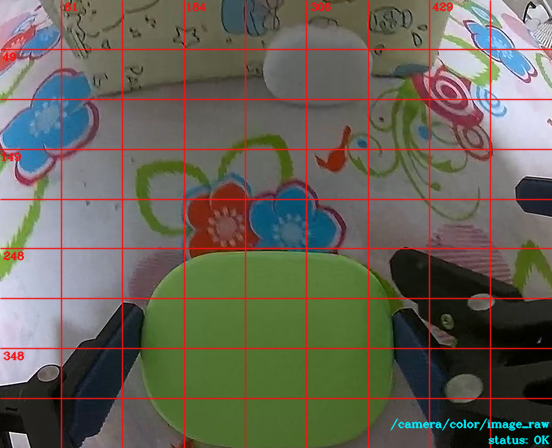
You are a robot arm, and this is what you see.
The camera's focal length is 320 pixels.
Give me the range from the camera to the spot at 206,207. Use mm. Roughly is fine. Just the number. 139
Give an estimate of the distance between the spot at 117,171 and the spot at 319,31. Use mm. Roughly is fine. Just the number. 118
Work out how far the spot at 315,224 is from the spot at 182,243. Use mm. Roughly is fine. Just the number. 58
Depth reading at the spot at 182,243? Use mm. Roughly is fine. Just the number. 132
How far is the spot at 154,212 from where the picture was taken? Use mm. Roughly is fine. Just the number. 137
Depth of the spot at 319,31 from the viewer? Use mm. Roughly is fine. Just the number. 128
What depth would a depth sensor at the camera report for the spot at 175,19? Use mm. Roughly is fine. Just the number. 121
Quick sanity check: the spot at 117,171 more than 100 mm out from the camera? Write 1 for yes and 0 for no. 1
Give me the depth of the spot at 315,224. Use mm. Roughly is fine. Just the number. 138
